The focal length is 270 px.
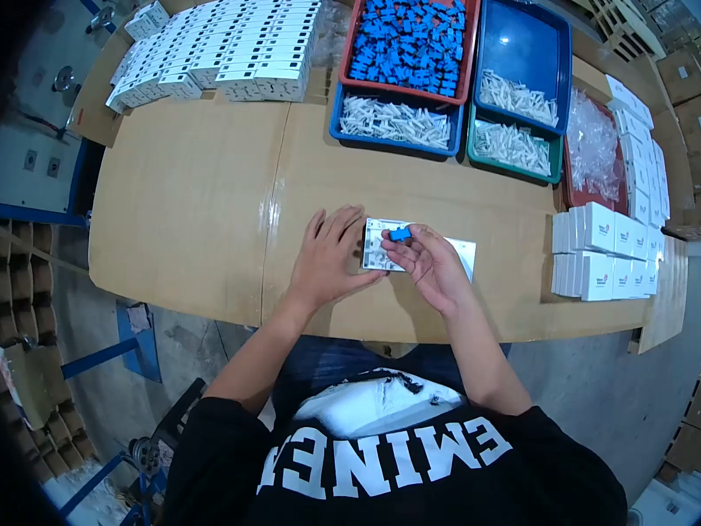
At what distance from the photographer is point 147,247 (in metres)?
0.489

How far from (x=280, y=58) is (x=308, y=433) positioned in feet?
1.915

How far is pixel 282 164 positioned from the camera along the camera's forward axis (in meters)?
0.476

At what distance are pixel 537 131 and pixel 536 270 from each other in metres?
0.313

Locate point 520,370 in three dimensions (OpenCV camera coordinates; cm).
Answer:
(94.6, 63.0, 122.3)

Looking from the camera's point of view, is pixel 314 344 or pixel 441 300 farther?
pixel 314 344

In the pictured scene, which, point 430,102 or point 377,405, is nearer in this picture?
point 377,405

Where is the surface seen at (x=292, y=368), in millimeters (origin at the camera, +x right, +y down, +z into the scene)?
(-110, 192, 460)

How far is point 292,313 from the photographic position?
1.325 feet

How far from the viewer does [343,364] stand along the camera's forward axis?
1.460ft

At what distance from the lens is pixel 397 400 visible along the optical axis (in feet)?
1.167

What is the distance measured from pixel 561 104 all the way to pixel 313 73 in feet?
1.823

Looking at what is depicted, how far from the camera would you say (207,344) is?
1.200 m

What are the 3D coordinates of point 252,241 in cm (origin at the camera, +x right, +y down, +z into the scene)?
(-18.5, -3.9, 48.0)

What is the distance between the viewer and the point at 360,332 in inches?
18.75

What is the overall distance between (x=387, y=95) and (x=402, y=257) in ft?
1.035

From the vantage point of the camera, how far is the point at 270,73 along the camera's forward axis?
1.244ft

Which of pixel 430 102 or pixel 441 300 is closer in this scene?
pixel 441 300

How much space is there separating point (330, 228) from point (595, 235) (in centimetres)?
49.3

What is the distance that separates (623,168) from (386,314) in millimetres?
753

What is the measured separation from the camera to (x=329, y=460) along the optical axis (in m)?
0.248
